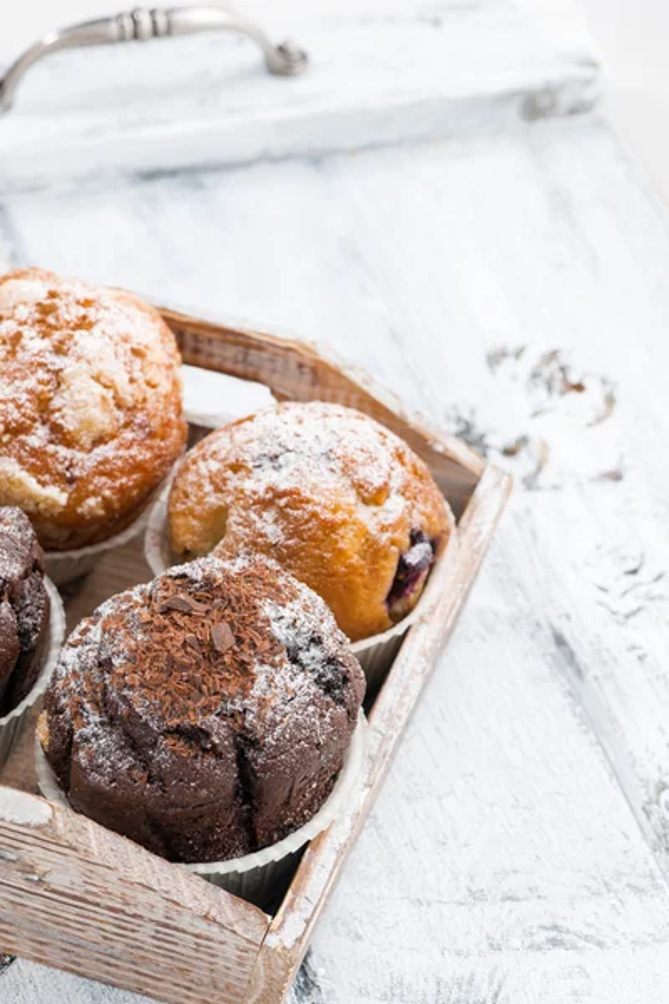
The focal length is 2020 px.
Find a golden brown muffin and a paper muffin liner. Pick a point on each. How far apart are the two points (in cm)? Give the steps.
Golden brown muffin: pixel (316, 509), depth: about 49.0 cm
Paper muffin liner: pixel (270, 859), depth: about 45.2 cm
Offset across the image: about 7.9 cm
Depth offset = 49.0 - 45.2 = 3.8 cm
Straight-line distance = sqrt(offset across the image^2 + depth offset^2) = sqrt(7.9^2 + 3.8^2) = 8.8 cm
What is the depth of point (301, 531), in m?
0.488
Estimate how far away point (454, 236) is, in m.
0.721
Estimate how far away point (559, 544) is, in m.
0.614
